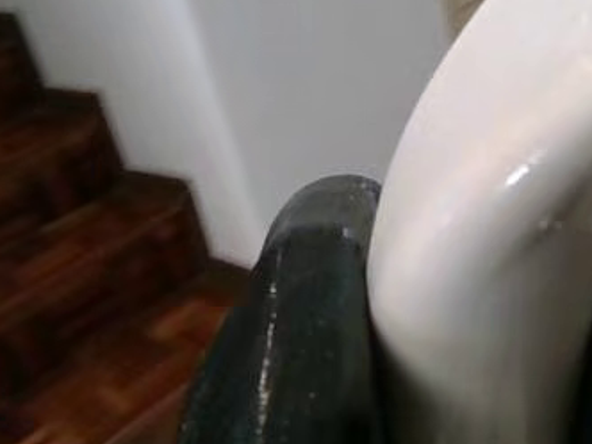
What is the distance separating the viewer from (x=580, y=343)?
5.9 centimetres

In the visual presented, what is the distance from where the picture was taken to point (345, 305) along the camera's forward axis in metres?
0.066

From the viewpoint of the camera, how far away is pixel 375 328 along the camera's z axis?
0.065 m

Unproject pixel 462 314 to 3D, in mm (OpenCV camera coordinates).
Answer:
(13, 7, 57)

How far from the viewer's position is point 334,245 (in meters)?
0.075

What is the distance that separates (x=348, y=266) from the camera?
72 mm

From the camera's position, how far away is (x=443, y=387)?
0.204ft

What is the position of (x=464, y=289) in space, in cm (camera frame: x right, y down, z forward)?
(1.3, 0.5, 5.6)

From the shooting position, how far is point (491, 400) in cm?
6.2

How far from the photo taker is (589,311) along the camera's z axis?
58mm

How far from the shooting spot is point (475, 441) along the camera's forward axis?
6.6 cm

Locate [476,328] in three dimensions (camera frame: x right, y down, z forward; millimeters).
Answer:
(15, 9, 57)
